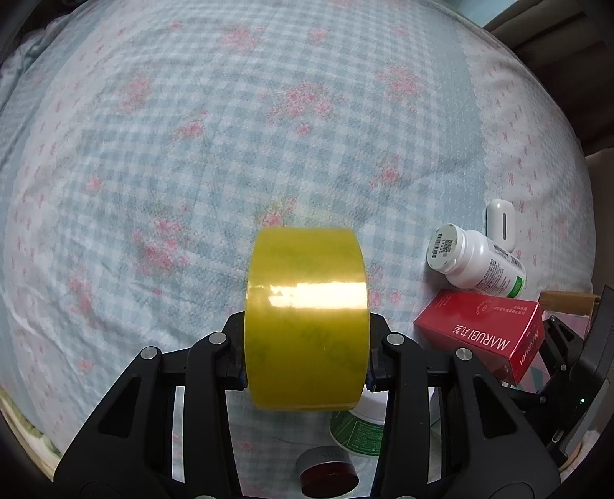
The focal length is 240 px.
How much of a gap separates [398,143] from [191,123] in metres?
0.170

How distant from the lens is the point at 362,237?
0.549 ft

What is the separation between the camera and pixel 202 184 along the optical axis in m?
0.155

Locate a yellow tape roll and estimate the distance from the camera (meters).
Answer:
[307, 306], 0.076 meters

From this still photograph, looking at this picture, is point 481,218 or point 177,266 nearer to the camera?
point 177,266

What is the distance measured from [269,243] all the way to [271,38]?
216mm

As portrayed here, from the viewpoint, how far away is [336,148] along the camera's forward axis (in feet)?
0.559

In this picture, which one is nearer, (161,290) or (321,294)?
(321,294)

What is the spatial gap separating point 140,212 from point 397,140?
215 mm

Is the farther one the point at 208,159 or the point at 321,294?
the point at 208,159

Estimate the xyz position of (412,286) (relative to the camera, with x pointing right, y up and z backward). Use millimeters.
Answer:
(86, -39, -172)

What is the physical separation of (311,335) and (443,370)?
0.051 meters

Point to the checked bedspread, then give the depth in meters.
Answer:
(230,134), 0.160 meters

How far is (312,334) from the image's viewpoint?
7.3 centimetres

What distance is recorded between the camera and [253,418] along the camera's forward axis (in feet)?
0.466

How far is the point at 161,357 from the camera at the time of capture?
0.220 ft

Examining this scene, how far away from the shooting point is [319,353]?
7.2 centimetres

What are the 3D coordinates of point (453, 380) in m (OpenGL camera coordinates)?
(0.053, -0.051, -0.060)

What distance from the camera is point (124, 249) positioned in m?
0.145
